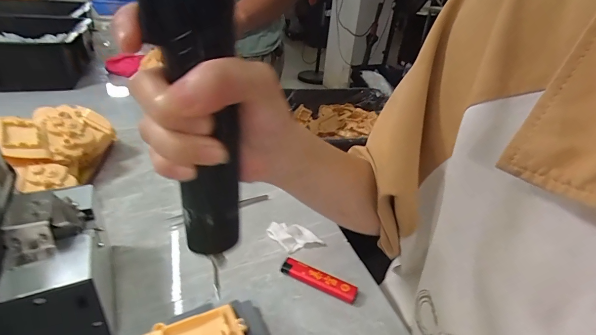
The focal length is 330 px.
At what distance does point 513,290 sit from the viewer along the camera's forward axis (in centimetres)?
19.6

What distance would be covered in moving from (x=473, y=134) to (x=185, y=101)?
170mm

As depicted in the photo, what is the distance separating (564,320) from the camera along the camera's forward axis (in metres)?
0.173

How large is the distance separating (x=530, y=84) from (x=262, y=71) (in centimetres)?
15.1

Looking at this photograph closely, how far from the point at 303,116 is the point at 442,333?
95.5 centimetres

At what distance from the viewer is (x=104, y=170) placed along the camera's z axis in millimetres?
470

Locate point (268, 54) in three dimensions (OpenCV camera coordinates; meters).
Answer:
(-0.098, -0.373, 1.082)

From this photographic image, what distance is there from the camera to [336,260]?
1.203ft

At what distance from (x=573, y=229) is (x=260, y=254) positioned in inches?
10.82

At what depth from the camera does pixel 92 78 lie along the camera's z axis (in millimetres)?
795

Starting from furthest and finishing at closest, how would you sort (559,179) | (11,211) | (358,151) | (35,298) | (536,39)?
(358,151) > (11,211) > (35,298) > (536,39) > (559,179)

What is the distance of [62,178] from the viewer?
37.7 cm

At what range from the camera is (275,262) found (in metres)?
0.354

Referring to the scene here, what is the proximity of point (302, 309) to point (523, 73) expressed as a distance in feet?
0.837

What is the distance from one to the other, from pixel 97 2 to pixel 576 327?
203.0cm

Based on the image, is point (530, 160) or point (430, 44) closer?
point (530, 160)

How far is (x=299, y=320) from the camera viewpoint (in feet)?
0.973

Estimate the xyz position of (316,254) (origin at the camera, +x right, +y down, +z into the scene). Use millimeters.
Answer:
(21, 99, 371)

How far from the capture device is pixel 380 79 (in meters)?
2.387

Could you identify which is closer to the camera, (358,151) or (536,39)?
(536,39)

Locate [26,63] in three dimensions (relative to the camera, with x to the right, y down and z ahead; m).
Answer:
(-0.565, -0.216, 0.678)

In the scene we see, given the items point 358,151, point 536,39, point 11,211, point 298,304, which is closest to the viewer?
point 536,39

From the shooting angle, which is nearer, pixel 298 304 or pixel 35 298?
pixel 35 298
